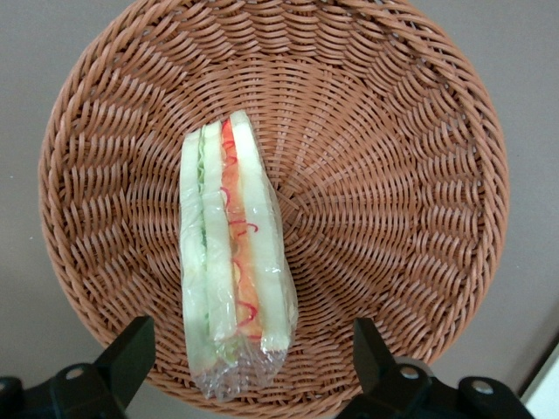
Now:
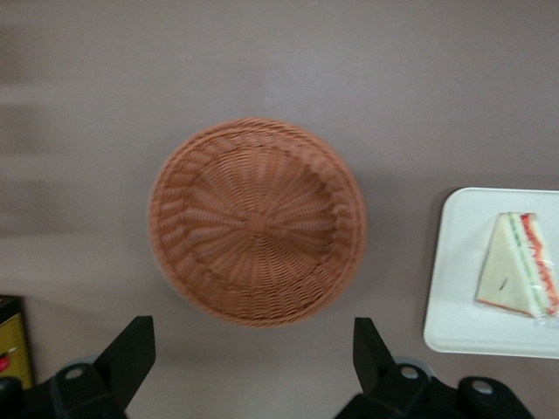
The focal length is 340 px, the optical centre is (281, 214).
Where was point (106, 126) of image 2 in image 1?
out of view
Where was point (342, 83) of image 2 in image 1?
[531, 13]
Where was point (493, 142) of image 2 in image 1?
out of view
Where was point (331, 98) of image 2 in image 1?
[497, 34]
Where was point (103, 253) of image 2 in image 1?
out of view
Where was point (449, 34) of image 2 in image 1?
out of view
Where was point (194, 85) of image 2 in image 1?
out of view
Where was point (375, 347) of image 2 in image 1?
on the gripper
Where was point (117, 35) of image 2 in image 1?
out of view
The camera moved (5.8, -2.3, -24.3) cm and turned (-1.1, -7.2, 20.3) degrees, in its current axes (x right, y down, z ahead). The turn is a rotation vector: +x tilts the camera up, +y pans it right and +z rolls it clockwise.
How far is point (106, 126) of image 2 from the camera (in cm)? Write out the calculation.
Same point in image 1: out of view, so can't triangulate
Estimated depth ≈ 48.6 cm
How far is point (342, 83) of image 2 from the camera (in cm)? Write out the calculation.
Same point in image 1: (531, 13)
Lens distortion: small
Corrected for the turn = (531, 13) rotated by (1.1, 7.2, -20.3) degrees = (507, -106)
Shift in y = -106 − 83 = -189 px
Pixels from centre = -106 − 214 = -320 px
Depth = (focal length × move down − pixels from centre × move ahead) / shift = (340 × (-2.3) − (-320) × (-24.3)) / (-189) = (-782 − 7776) / (-189) = -8558 / (-189) = 45.3 cm
